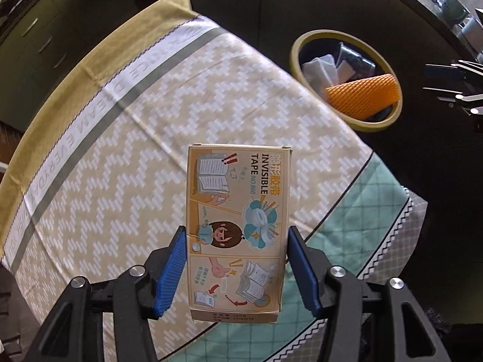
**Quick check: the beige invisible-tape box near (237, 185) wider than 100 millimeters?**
Nope

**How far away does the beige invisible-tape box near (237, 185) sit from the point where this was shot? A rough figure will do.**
11 centimeters

